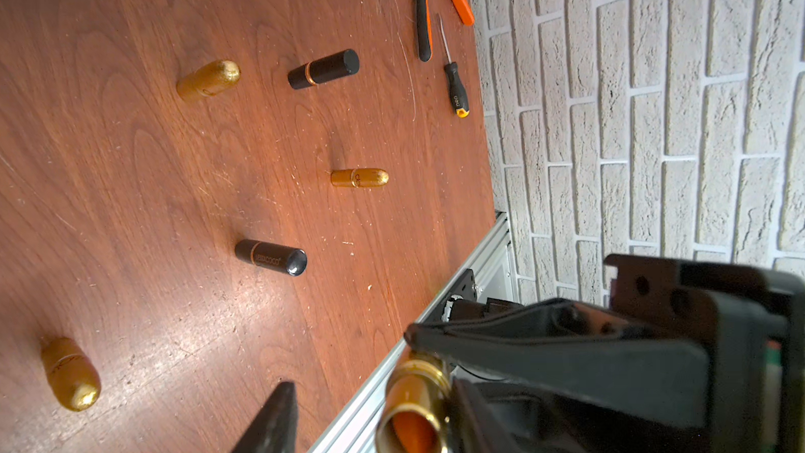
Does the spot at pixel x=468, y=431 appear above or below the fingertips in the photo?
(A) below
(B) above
A

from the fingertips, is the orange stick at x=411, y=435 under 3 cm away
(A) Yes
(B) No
A

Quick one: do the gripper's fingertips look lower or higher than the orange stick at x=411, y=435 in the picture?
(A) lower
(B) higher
B

